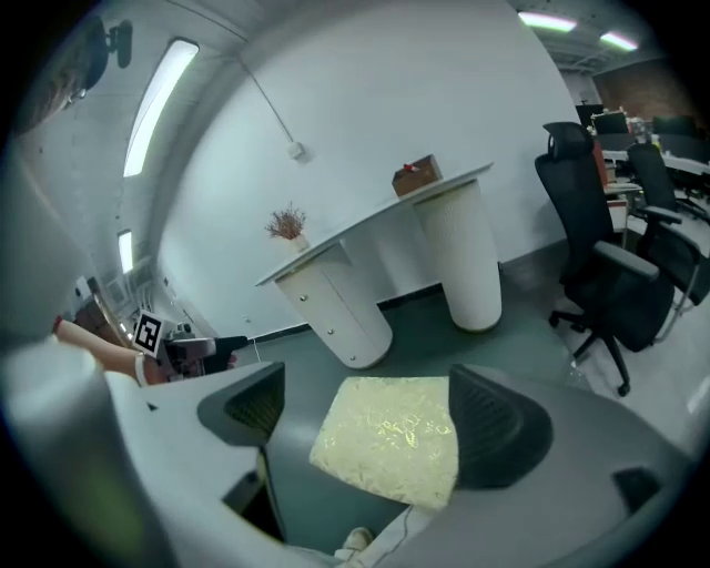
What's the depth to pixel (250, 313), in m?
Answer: 1.825 meters
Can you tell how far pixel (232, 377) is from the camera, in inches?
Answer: 2.2 inches
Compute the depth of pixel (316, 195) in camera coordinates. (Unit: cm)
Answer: 103.6 centimeters
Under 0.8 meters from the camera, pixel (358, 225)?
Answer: Yes
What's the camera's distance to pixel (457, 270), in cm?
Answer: 64.4 centimeters
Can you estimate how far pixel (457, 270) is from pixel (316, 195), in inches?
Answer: 38.0 inches
